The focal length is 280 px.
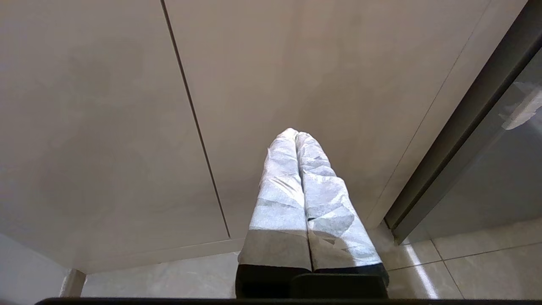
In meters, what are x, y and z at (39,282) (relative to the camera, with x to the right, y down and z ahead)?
(-0.636, 0.356, 0.746)

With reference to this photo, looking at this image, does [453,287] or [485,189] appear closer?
[485,189]

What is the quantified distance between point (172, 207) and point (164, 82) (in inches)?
14.63

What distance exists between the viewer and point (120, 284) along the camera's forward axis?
2.964 ft

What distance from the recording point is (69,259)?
0.809 meters

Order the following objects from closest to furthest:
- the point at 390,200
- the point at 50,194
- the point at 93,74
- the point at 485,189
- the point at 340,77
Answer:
the point at 93,74, the point at 340,77, the point at 50,194, the point at 485,189, the point at 390,200

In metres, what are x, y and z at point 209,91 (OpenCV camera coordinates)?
(-0.099, -0.099, 0.445)

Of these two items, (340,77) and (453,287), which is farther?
(453,287)

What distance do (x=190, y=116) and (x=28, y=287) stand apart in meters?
0.688

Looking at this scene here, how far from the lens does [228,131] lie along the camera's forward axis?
1.703 ft

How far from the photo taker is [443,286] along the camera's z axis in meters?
0.904

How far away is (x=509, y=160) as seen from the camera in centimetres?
61.9

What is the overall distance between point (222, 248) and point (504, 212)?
944 mm

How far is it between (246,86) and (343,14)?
17.6 cm

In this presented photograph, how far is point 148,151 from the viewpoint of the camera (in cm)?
52.1

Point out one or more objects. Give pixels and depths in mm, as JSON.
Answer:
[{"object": "cabinet door", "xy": [106, 127], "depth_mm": 460}]

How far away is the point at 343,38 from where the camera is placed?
416 millimetres

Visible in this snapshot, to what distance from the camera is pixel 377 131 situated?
0.602m
